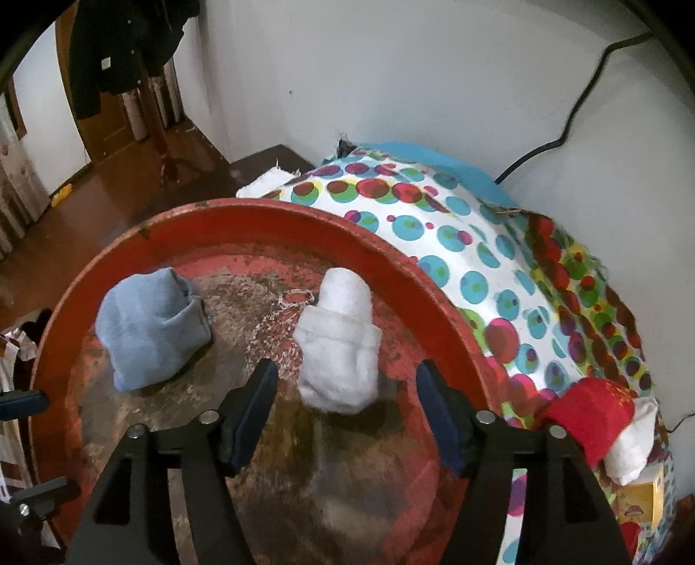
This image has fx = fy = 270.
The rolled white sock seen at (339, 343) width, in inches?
1.7

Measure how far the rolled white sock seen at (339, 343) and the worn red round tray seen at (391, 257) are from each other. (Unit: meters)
0.063

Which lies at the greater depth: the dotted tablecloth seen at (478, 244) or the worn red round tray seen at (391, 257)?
dotted tablecloth

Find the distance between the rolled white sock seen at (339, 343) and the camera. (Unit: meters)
0.122

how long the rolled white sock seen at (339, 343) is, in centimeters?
7.4

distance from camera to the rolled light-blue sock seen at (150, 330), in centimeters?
11.6

